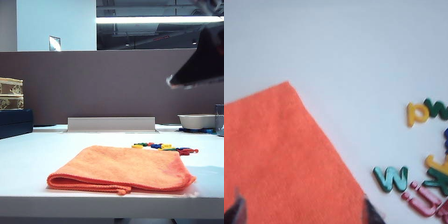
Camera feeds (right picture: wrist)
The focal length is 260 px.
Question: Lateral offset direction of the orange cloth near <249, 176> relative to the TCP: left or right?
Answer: Left.

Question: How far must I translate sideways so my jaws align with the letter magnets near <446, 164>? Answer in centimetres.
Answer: 12.1cm to the right.

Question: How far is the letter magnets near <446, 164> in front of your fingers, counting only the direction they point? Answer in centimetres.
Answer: Approximately 12.5cm.

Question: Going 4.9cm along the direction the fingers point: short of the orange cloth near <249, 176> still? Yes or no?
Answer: Yes.

